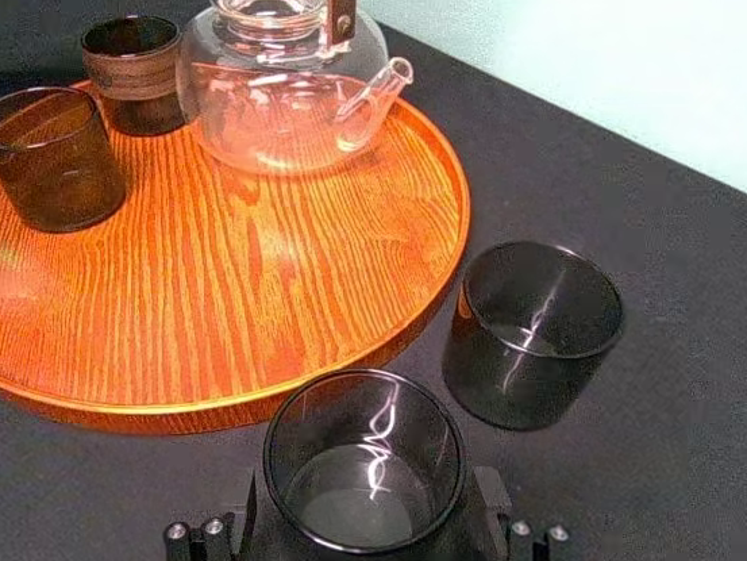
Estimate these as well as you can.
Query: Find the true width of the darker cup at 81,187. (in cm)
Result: 6.3 cm, roughly.
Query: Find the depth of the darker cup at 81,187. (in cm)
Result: About 30.4 cm from the camera.
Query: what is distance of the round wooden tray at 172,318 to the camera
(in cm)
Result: 27.8 cm from the camera.
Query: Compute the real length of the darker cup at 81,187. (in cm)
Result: Maybe 8.8 cm.
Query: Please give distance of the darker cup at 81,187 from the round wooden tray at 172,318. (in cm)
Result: That's roughly 10.1 cm.
